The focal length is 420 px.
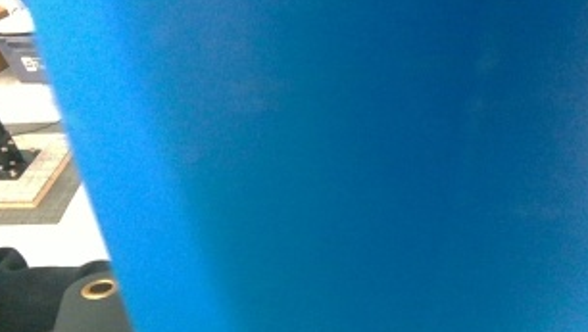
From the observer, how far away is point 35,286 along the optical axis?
0.36m

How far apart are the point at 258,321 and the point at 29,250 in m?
1.49

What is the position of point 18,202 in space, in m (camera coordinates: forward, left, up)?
(1.425, 0.963, -0.128)

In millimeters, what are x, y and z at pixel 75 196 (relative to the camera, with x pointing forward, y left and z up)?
(1463, 777, -110)

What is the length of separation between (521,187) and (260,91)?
0.03 m

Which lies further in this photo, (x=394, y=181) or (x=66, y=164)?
(x=66, y=164)

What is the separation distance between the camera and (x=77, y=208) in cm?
141.3

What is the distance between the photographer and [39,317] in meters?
0.33

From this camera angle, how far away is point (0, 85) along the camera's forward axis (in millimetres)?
2241

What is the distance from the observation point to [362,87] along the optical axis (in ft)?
0.12

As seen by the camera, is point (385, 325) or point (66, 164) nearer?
point (385, 325)

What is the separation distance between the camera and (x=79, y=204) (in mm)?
1430

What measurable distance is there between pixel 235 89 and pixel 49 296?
395 mm

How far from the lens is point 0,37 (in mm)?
2146

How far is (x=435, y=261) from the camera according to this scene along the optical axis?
43 mm

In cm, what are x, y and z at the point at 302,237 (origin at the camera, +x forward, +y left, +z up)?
(4.1, -0.1, -0.7)

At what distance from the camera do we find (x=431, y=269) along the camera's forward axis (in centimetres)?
4.3

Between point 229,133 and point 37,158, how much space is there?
1.88 meters

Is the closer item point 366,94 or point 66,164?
point 366,94

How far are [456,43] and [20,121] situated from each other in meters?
2.27
